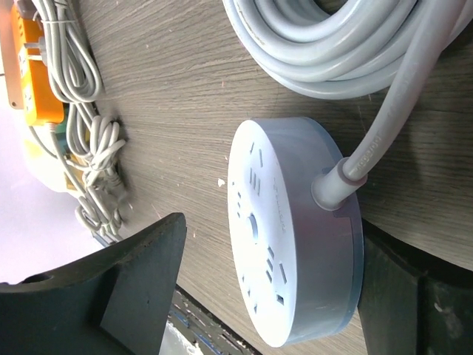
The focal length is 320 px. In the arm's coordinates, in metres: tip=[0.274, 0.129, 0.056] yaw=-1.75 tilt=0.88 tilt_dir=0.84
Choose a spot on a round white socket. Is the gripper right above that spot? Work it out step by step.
Round white socket: at (297, 242)
Spot straight below the gripper: (262, 220)
Error right in the image ≈ 0.038 m
Error up in the image ≈ 0.017 m (measured in the arm's xy plane; from this camera angle, the point appears below the landing spot)
Image right, in the arm's axes = (cos(yaw), sin(yaw)) = (cos(-1.75), sin(-1.75)) = (-0.178, -0.984)
Image up, in the arm's axes = (-sin(yaw), cos(yaw)) = (0.984, -0.178)
Move = error right × image right + error up × image up = 0.038 × (-0.178, -0.984) + 0.017 × (0.984, -0.178) = (0.010, -0.040) m
Target = tip + move = (0.274, 0.129) + (0.010, -0.040) = (0.284, 0.089) m
Distance to move = √(0.010² + (-0.040)²) = 0.041 m
Lined up (within 0.02 m)? 0.041 ≥ 0.02, so no
